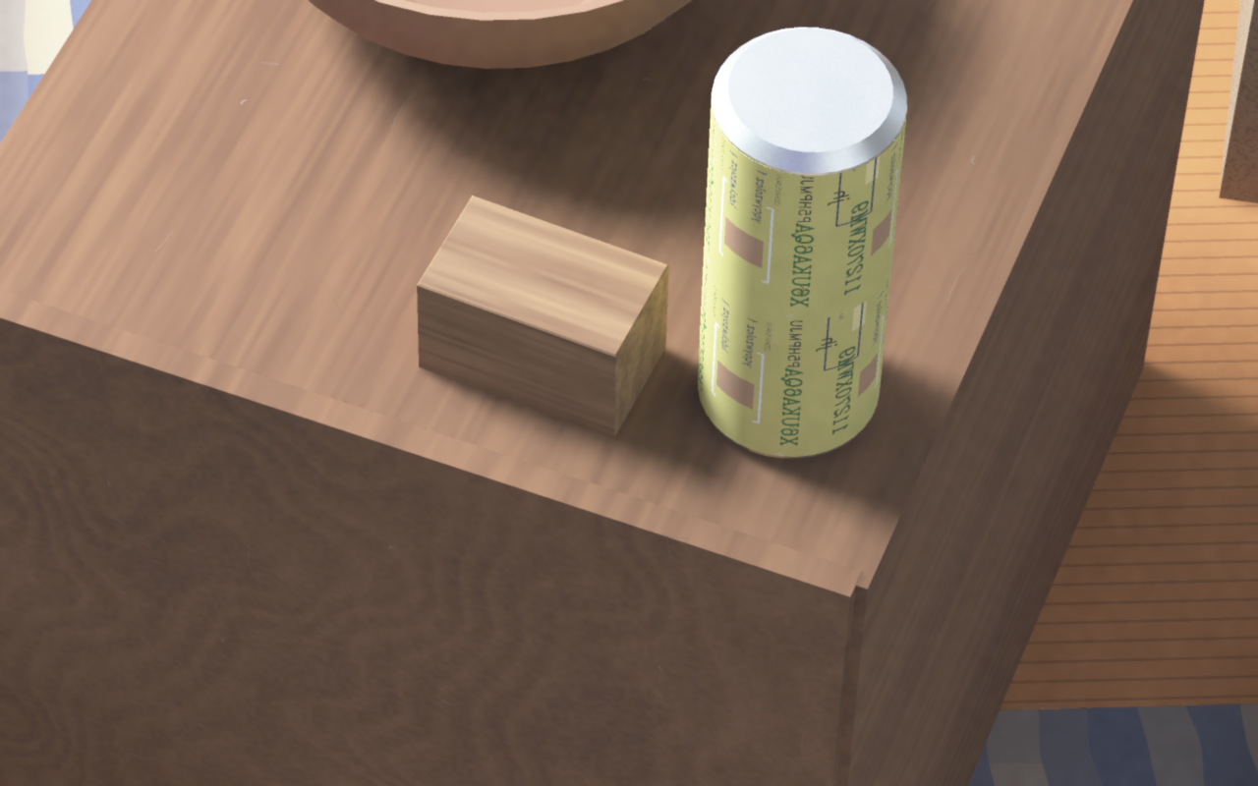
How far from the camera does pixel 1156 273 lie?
1.777m

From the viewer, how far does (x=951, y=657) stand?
156.8cm

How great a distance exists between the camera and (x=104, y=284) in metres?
1.421

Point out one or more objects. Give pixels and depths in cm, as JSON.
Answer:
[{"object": "block", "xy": [543, 315], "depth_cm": 136.7}]

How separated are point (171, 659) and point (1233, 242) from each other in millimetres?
539

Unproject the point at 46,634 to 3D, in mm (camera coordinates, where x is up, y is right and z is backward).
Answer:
(-78, -187, -1537)

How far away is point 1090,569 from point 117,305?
489mm

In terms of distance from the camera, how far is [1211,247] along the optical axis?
1.869 m

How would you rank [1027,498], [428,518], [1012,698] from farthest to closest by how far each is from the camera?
1. [1012,698]
2. [1027,498]
3. [428,518]

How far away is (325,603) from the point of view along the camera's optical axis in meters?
1.461

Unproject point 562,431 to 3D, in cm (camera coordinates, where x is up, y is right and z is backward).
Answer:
(-1.1, -1.9, -139.0)

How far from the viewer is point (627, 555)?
1381 millimetres

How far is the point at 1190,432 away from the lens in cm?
181.2

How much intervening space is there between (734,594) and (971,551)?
179 millimetres

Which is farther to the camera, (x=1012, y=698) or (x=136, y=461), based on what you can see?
(x=1012, y=698)

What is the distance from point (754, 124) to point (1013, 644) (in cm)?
46.7

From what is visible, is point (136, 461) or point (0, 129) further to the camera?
point (0, 129)

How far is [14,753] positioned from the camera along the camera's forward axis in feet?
5.260
